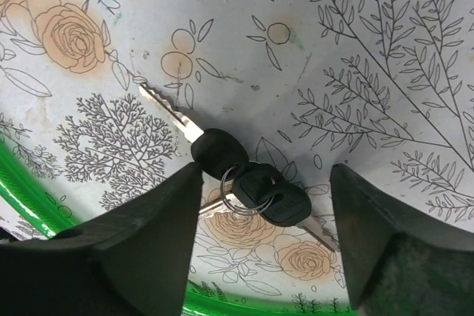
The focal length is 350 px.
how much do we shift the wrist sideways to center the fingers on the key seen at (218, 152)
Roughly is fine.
My estimate is 0.02 m to the left.
